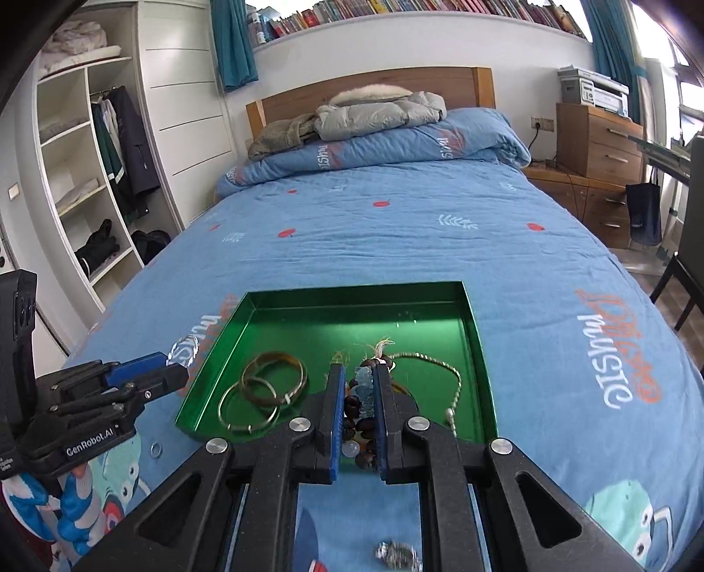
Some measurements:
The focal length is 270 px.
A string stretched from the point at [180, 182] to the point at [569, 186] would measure 2.160 m.
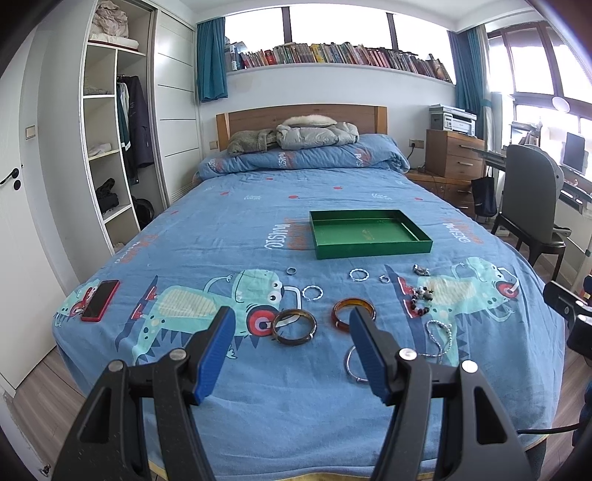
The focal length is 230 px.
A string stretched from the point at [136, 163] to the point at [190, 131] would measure 0.766 m.
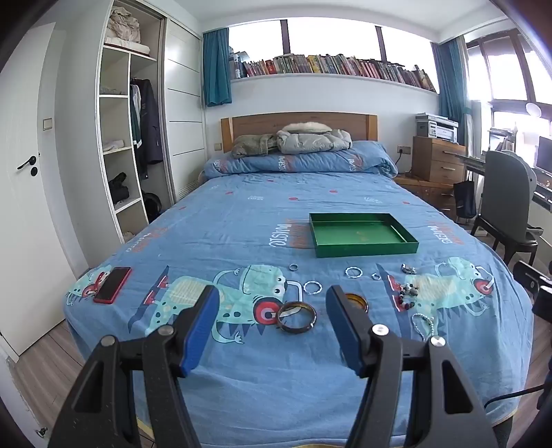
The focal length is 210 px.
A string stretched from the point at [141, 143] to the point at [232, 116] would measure 1.041 m.
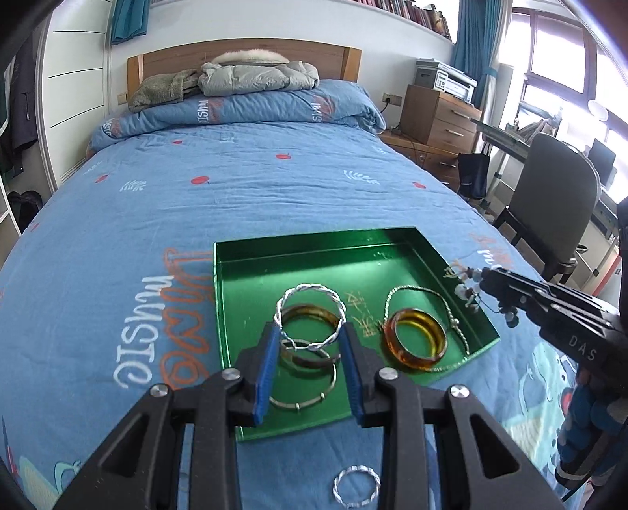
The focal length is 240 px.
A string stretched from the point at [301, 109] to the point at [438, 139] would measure 1.037 m.
